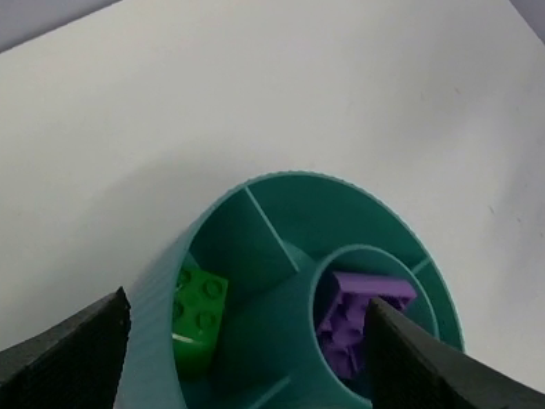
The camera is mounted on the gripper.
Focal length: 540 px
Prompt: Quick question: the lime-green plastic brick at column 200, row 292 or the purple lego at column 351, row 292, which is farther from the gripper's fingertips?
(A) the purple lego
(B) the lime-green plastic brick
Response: B

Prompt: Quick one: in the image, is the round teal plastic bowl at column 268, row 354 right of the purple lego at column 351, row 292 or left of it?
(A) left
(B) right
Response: A

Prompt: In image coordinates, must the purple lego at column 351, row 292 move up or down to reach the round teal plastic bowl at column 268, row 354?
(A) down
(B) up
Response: A

